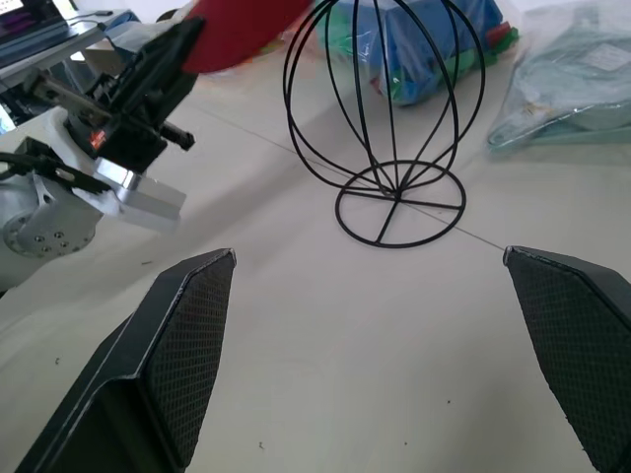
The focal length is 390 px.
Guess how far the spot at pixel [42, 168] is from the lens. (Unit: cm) 24.5 cm, roughly.
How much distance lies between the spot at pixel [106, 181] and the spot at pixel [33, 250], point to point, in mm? 106 mm or so.
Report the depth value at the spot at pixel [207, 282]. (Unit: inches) I'd say 3.2 in.
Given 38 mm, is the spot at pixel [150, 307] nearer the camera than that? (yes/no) No
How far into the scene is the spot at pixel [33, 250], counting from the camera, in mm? It's roughly 271 mm from the lens.
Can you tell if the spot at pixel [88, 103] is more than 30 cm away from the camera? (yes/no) No
